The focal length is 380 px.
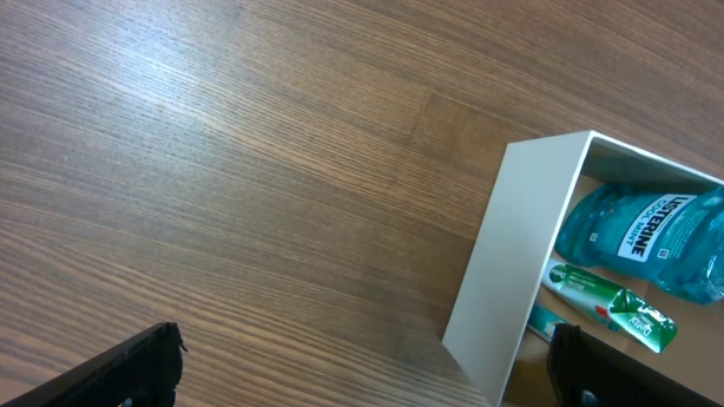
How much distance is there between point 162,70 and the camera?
294mm

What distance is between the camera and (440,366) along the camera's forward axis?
336 millimetres

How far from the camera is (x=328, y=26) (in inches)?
12.12

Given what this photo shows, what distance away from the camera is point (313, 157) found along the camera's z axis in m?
0.31

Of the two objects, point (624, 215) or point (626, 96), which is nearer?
point (624, 215)

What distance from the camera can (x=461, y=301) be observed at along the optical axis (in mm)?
323

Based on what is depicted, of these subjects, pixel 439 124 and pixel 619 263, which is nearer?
pixel 619 263

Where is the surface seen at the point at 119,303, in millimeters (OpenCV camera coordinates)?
(-190, 79, 299)

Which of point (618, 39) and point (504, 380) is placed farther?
point (618, 39)

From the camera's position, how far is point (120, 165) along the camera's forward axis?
0.29 m

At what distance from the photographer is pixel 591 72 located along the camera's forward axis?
338mm

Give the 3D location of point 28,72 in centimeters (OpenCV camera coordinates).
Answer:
(-24.5, -9.6, 28.3)

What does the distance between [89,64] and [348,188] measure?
21.6cm

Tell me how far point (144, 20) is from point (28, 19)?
7.9cm

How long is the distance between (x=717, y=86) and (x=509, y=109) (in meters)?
0.21

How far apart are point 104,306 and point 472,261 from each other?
0.30 m

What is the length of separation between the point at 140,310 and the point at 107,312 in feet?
0.08

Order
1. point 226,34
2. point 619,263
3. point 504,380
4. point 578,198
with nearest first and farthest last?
point 504,380
point 619,263
point 226,34
point 578,198

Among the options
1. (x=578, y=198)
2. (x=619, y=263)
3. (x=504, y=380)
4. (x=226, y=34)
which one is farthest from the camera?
(x=578, y=198)

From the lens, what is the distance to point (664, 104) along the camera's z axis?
0.35 m

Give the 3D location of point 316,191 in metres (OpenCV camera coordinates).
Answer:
(-0.037, -0.010, 0.314)

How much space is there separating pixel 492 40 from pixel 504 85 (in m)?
0.04

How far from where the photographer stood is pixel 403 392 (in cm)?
33.3
